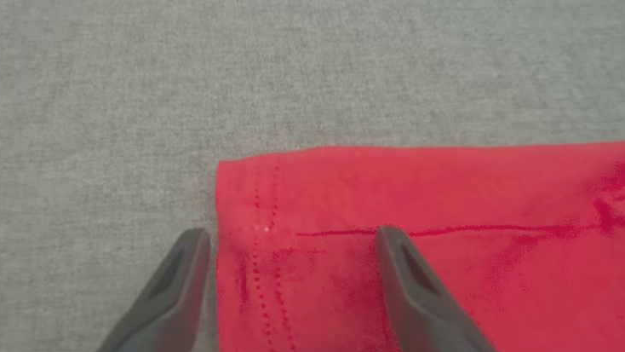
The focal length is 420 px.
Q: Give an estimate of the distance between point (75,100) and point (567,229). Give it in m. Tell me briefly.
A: Best guess: 0.161 meters.
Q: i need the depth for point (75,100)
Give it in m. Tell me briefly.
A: Around 0.137 meters.
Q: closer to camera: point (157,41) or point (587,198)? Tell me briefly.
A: Point (587,198).
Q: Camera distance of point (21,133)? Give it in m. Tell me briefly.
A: About 0.128 meters from the camera.
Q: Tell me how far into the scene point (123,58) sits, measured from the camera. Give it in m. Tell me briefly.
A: 0.148 meters or so.
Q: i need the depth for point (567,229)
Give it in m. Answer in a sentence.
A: Point (567,229) sits about 0.125 meters away.
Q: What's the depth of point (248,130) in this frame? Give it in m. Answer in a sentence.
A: The camera is 0.136 meters from point (248,130).
